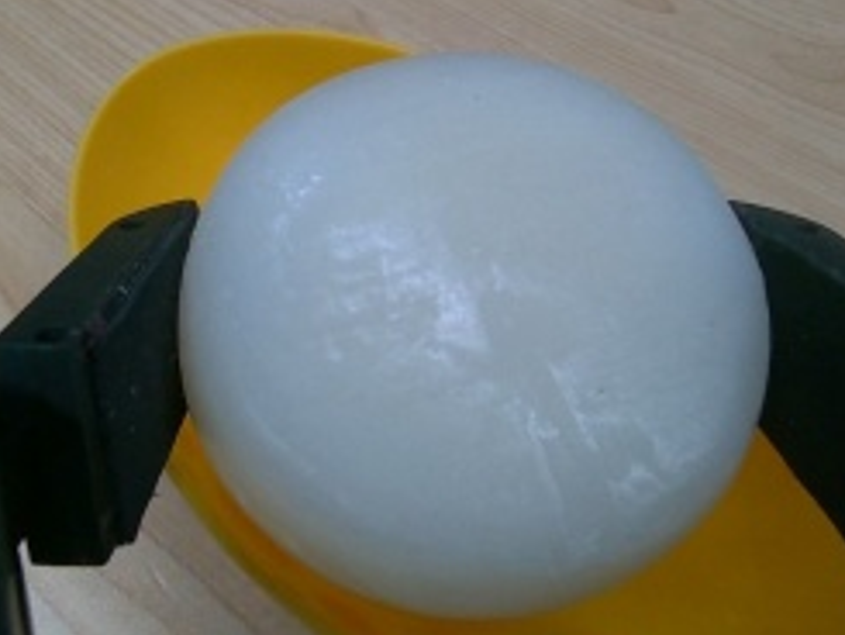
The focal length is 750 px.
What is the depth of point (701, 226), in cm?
8.0
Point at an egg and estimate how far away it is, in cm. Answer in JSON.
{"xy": [474, 305], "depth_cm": 7.3}
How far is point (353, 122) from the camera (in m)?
0.08
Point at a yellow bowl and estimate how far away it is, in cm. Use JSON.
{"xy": [184, 129], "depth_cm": 11.3}
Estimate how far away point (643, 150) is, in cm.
8.3
